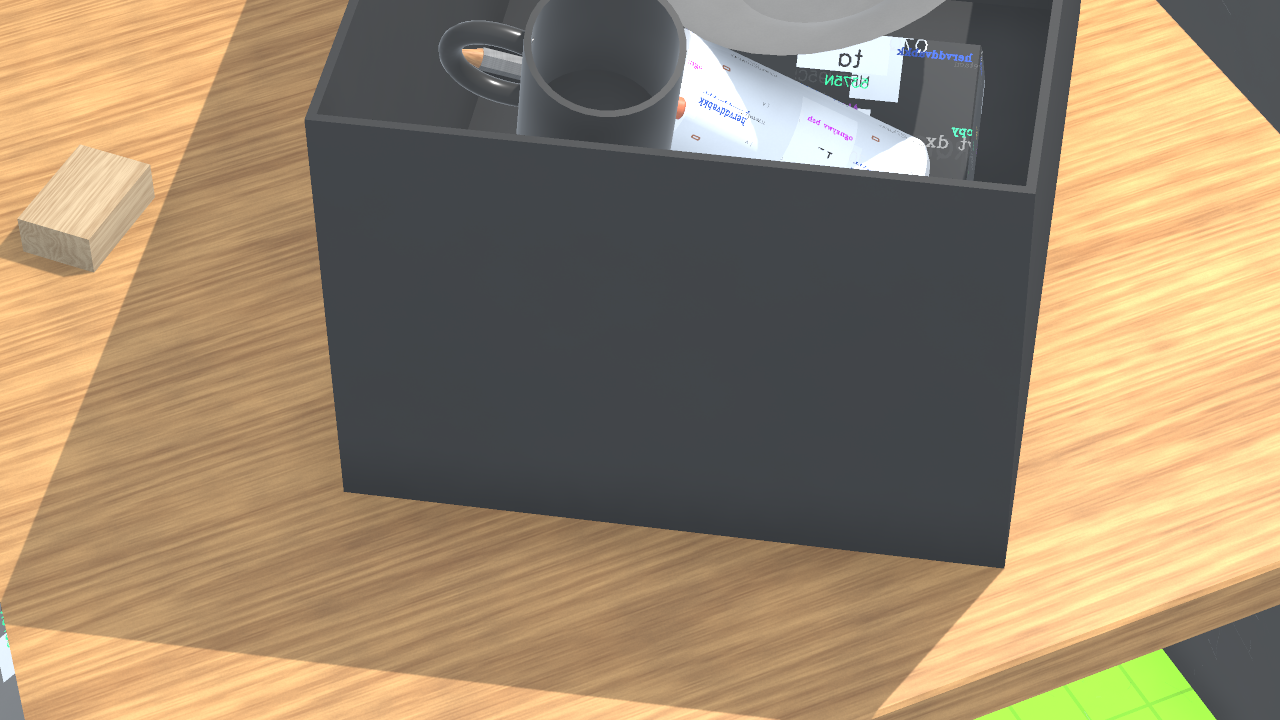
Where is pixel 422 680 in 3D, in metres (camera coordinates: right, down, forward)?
(-0.094, 0.138, 1.520)

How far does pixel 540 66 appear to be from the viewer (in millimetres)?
1512

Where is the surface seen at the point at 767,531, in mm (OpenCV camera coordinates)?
(57, 76, 1571)

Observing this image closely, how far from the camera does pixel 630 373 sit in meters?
1.518

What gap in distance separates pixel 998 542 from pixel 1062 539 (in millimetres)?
39

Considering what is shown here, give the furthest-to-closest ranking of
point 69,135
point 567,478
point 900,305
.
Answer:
1. point 69,135
2. point 567,478
3. point 900,305

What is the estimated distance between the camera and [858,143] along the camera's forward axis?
1.599 m

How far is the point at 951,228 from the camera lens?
142.9 centimetres

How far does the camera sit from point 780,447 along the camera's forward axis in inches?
60.36

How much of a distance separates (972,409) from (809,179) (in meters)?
0.139

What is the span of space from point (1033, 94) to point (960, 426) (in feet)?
1.102

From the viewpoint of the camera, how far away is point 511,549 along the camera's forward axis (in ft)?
5.165

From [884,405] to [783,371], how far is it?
4.6cm

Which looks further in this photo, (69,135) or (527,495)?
(69,135)

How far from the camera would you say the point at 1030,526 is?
1.580 m

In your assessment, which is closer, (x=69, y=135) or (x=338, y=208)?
(x=338, y=208)

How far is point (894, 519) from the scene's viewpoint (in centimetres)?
155.2

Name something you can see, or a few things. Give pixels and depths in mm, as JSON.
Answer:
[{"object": "block", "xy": [86, 208], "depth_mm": 1712}]
